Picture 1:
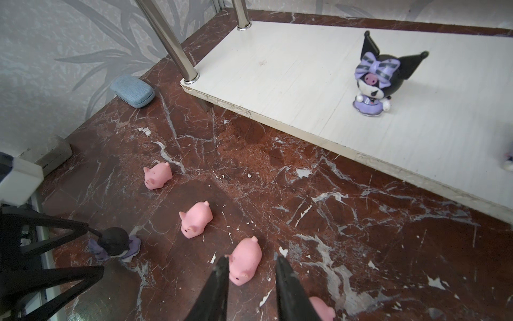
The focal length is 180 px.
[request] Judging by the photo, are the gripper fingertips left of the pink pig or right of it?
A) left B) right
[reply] B
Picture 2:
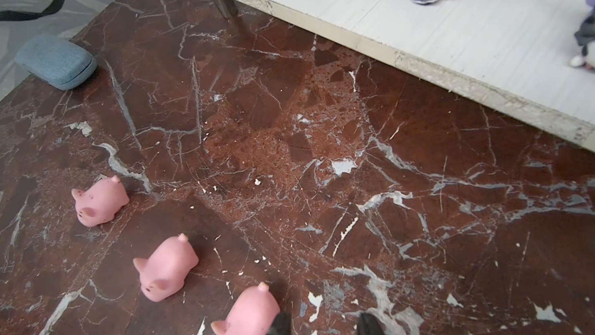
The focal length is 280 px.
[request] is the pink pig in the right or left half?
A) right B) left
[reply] B
